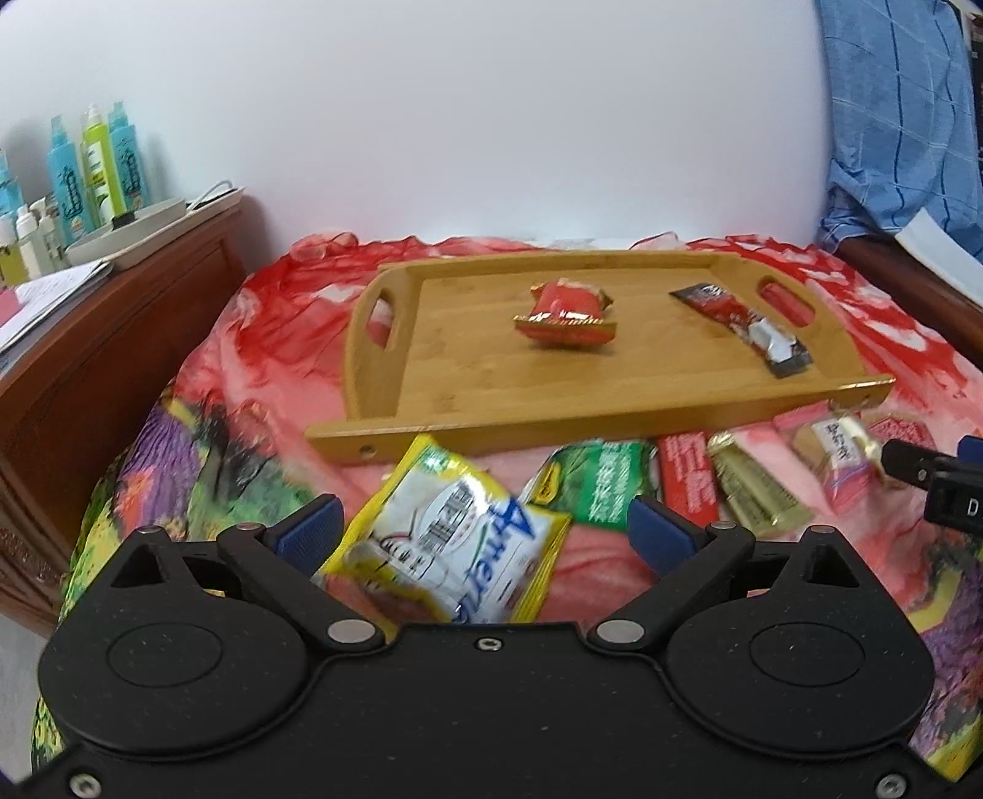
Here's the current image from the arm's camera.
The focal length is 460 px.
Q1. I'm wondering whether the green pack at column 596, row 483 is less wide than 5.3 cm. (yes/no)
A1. yes

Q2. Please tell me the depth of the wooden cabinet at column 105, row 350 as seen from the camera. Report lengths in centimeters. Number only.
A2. 29.5

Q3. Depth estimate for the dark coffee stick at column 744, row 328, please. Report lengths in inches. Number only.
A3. 12.0

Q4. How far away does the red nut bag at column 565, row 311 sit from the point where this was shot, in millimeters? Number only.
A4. 293

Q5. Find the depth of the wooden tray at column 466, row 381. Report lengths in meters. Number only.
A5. 0.290

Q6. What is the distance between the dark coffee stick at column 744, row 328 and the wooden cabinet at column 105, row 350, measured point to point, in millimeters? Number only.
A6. 526

